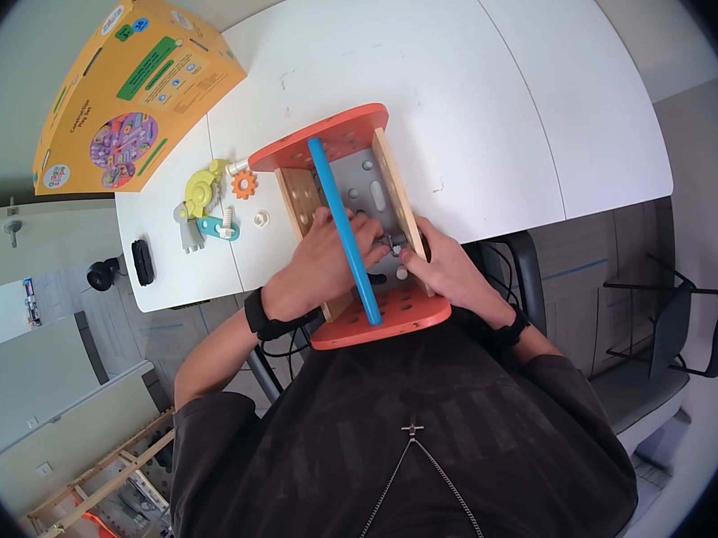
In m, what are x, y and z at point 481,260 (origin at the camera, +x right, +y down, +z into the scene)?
(0.286, -0.018, 0.601)

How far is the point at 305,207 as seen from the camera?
1.242 ft

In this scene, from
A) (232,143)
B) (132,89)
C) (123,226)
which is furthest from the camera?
(123,226)

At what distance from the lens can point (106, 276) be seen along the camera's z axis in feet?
4.61

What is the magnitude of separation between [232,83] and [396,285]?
1.631 ft

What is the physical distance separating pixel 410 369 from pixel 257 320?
204mm

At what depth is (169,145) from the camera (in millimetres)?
450

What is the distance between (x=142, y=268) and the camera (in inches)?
21.08

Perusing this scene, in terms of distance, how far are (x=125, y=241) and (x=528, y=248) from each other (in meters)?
0.94

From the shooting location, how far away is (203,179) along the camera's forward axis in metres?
0.43

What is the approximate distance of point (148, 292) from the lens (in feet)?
1.86

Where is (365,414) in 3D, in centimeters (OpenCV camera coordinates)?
(0.9, 16.2, 27.6)

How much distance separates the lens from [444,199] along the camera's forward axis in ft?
1.34

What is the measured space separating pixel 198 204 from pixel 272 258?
18.3 centimetres

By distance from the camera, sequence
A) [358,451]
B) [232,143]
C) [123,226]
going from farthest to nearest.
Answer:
[123,226] → [232,143] → [358,451]

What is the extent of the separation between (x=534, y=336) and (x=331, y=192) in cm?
32.9

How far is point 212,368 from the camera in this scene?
0.971ft

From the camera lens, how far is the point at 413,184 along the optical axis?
0.41m

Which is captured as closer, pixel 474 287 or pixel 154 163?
pixel 474 287

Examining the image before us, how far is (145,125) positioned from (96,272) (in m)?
1.94

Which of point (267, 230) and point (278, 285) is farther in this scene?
point (267, 230)

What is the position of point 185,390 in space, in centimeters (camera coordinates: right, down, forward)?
(-23.6, 16.9, 29.8)

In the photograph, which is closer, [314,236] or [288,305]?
[288,305]
